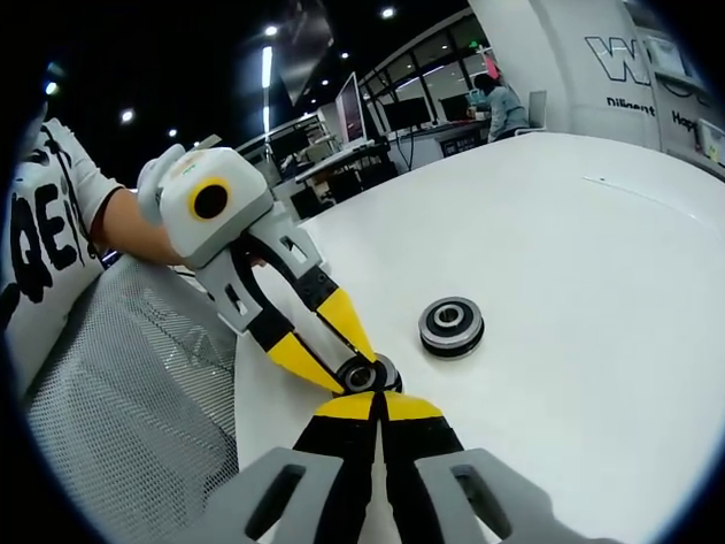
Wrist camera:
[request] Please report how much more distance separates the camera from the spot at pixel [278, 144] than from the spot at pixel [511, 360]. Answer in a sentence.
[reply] In this image, the spot at pixel [278, 144] is behind the spot at pixel [511, 360] by roughly 2.92 m.
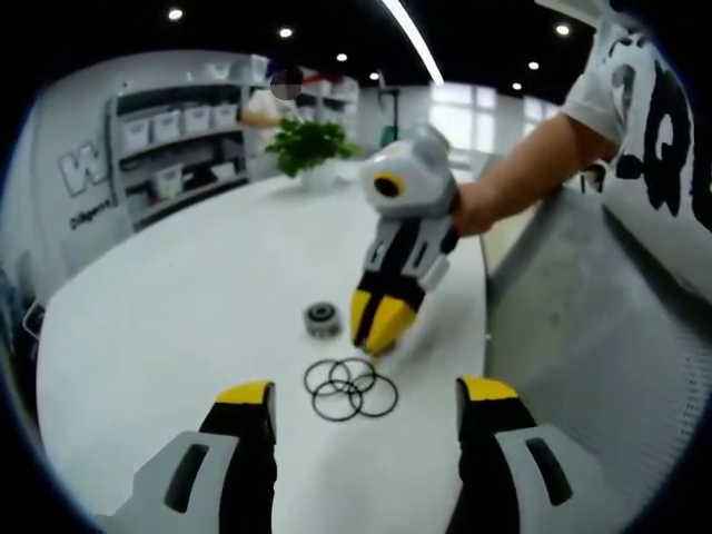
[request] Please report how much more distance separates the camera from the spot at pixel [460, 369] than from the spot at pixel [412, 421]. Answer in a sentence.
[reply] In this image, the spot at pixel [460, 369] is behind the spot at pixel [412, 421] by roughly 0.04 m.
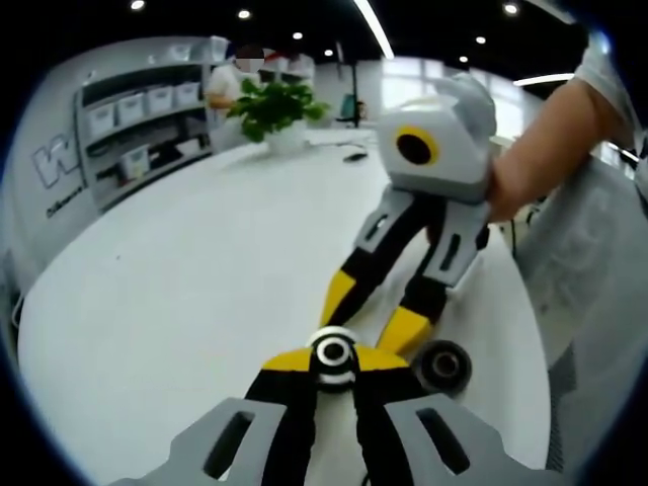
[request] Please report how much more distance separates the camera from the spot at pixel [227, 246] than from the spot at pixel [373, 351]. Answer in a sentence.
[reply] In this image, the spot at pixel [227, 246] is behind the spot at pixel [373, 351] by roughly 0.16 m.
